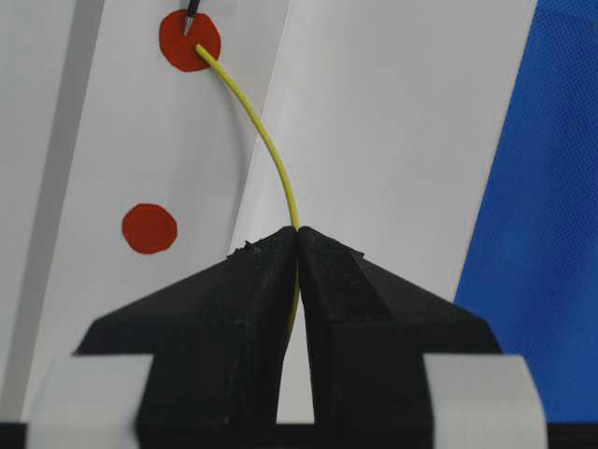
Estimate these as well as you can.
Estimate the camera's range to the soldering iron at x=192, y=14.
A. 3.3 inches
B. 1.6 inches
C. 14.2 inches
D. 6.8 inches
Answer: D
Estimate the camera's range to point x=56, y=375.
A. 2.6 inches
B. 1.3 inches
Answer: A
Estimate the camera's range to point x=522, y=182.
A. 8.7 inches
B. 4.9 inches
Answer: A
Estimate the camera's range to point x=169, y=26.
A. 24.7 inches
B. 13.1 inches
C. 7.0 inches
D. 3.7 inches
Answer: C
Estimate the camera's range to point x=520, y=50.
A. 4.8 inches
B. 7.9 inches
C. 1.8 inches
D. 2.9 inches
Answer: B
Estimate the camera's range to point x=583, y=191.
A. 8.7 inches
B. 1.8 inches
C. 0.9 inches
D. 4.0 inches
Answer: A
